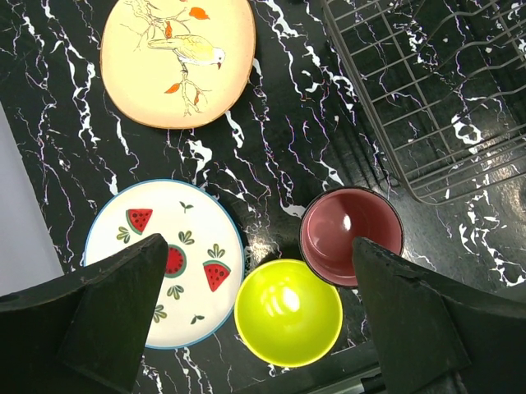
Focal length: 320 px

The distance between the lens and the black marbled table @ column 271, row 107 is 40 cm.
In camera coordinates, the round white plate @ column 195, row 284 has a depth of 39 cm.
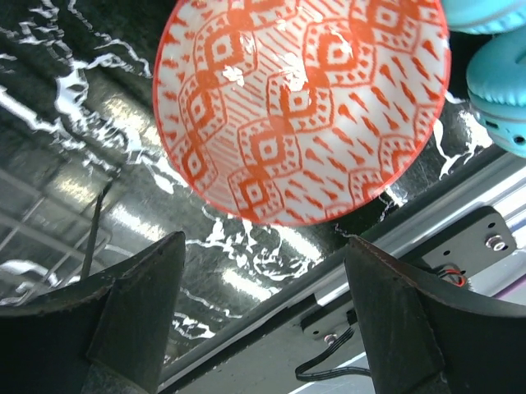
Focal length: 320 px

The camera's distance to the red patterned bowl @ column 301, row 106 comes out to 17 cm.
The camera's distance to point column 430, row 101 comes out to 14 cm.
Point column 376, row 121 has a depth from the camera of 16 cm.
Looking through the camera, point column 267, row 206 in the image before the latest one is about 39 cm away.
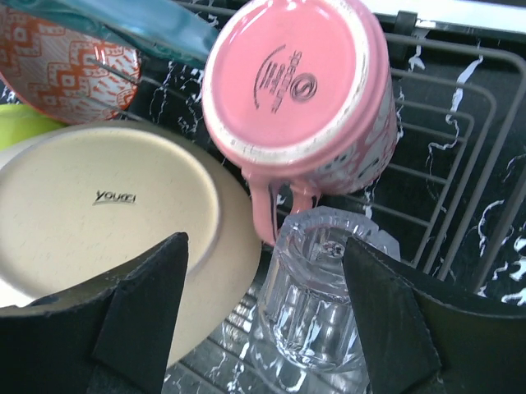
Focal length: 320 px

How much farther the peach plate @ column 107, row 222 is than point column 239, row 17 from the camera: 5 cm.
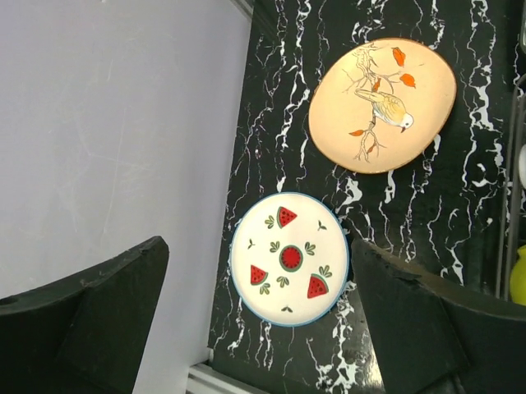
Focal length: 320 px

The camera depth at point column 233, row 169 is 61 cm.
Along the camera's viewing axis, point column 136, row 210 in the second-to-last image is 20 cm out.
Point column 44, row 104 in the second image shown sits 16 cm from the camera.
